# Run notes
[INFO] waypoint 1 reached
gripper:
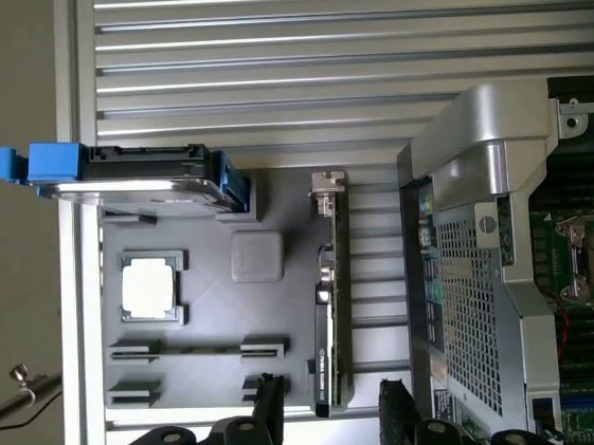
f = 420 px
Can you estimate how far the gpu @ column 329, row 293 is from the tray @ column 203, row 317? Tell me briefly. Just about 5.2 inches.
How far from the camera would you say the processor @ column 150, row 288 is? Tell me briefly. The depth is 13.8 inches.
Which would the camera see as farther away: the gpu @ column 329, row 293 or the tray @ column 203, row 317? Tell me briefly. the tray
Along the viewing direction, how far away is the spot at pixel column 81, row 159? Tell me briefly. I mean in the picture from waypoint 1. 8.6 inches, roughly.
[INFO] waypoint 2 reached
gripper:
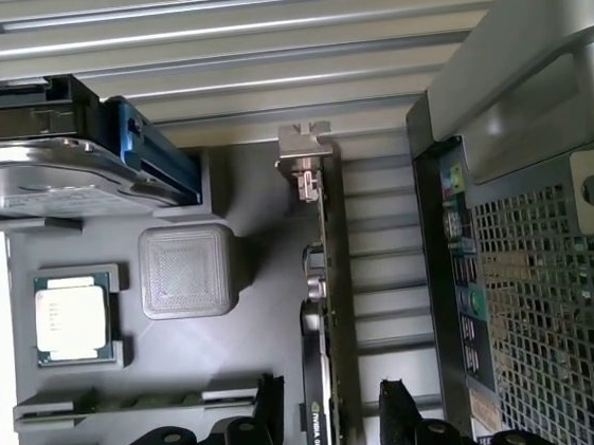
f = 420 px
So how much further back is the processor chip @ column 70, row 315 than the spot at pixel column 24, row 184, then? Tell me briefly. I'd say 3.8 inches.
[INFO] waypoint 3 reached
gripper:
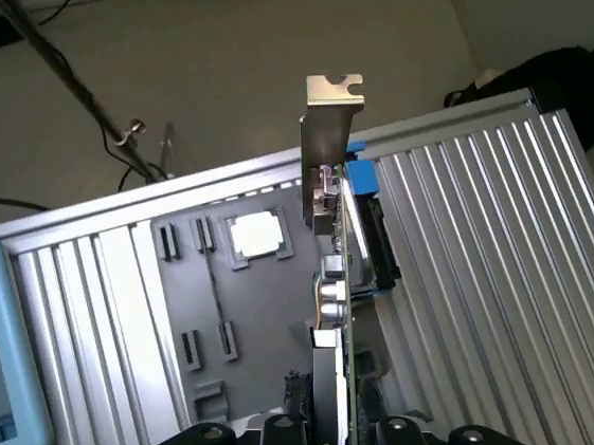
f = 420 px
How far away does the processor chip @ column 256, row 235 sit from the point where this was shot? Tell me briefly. It's about 16.9 inches away.
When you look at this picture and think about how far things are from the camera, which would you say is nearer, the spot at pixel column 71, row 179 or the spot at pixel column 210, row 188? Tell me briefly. Should be the spot at pixel column 210, row 188.
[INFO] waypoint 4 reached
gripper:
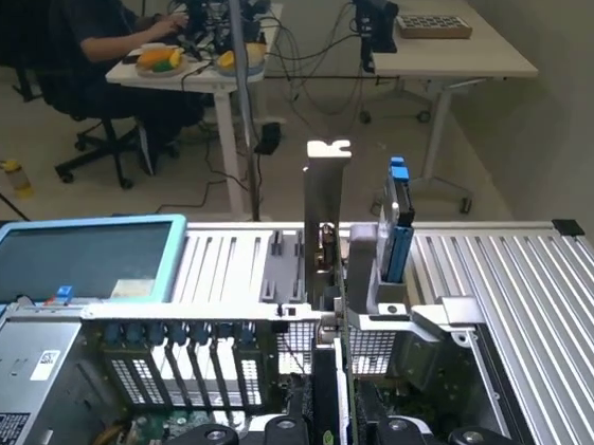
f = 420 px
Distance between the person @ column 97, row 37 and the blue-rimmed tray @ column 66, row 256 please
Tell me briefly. The distance is about 61.4 inches.
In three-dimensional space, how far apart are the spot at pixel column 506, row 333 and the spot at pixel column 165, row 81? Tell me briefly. It comes to 56.7 inches.
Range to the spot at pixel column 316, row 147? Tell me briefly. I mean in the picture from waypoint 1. I'd estimate 14.9 inches.
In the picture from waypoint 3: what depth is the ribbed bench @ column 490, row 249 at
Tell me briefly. Depth: 18.6 inches.
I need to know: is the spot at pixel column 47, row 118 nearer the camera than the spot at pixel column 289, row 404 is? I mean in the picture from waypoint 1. No
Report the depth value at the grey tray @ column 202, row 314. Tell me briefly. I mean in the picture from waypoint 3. 16.5 inches, roughly.
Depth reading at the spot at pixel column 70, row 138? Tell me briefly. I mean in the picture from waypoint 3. It's roughly 51.5 inches from the lens.
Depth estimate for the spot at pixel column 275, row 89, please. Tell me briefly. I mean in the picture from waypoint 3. Looks like 55.2 inches.
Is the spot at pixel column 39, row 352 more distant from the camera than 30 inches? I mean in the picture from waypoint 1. Yes
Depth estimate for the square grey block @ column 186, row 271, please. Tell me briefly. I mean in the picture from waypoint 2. I'd say 5.0 inches.
